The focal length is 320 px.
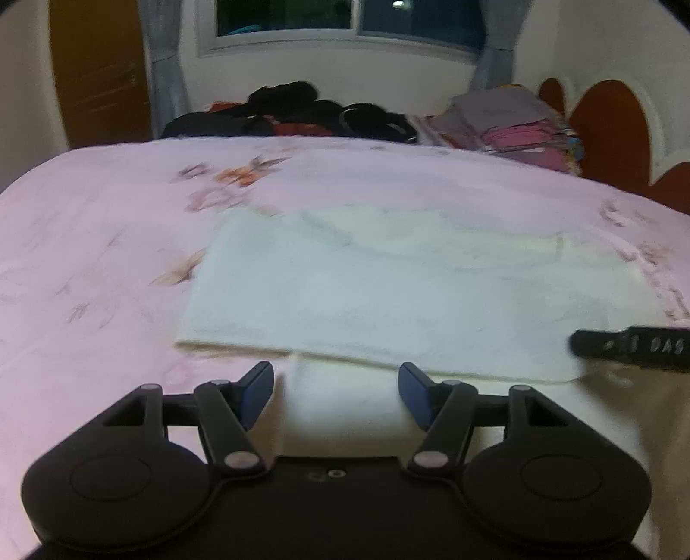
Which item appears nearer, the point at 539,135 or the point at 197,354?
the point at 197,354

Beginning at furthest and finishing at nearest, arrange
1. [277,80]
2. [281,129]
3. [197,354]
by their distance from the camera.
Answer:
[277,80]
[281,129]
[197,354]

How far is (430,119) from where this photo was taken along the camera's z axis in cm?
153.0

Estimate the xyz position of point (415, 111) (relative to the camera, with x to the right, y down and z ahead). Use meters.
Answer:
(0.457, -1.062, 1.620)

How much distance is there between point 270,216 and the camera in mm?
285

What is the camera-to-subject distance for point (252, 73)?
1.444 m

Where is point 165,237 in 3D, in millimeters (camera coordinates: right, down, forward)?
(-158, -52, 262)

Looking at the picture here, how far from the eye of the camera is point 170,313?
0.668ft

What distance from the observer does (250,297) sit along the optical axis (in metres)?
0.216

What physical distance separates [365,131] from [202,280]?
3.413 ft

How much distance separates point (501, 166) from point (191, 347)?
1.574ft

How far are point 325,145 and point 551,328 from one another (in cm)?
36.8

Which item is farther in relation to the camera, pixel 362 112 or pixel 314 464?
pixel 362 112

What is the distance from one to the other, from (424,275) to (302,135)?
96.0cm

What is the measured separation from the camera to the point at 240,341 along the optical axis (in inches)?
7.46

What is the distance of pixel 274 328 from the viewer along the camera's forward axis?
0.654 feet

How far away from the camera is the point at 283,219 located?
0.284 metres

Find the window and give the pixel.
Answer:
(345,19)
